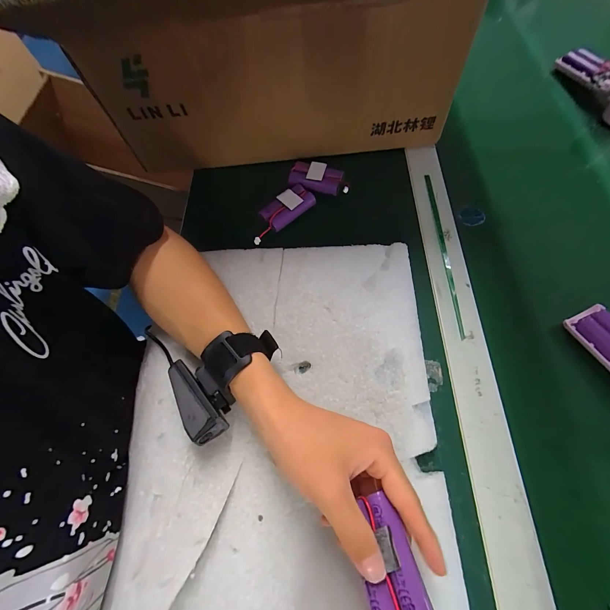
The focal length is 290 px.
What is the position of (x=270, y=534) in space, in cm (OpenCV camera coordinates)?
(-2.7, 18.3, 23.3)

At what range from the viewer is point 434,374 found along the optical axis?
0.929ft

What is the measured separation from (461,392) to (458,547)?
0.120 m

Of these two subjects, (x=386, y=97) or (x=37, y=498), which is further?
(x=386, y=97)

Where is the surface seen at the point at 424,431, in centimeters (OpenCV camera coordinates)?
(10.4, 11.0, 25.5)

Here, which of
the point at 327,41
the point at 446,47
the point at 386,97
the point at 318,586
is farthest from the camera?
the point at 386,97

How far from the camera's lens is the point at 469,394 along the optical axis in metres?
0.273

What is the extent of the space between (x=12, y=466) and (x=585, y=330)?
0.444m

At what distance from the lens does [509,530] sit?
0.229 m

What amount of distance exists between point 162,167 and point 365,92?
0.971ft

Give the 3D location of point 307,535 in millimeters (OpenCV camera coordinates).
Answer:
(2, 182, 231)

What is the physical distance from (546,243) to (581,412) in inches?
7.28

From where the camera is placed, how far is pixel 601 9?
70.6 centimetres

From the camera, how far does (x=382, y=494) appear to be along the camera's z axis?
0.199 metres

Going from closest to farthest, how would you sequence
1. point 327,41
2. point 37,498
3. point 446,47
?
point 37,498 < point 327,41 < point 446,47

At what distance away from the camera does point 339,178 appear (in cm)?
37.3

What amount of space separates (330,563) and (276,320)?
204 millimetres

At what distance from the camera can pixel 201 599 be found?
21.7 centimetres

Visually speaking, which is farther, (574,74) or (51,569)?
(574,74)

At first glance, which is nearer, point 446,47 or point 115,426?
point 115,426

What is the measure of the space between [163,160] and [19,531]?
39.6cm

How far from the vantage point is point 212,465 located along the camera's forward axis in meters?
0.246

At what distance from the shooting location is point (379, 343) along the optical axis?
0.288 meters
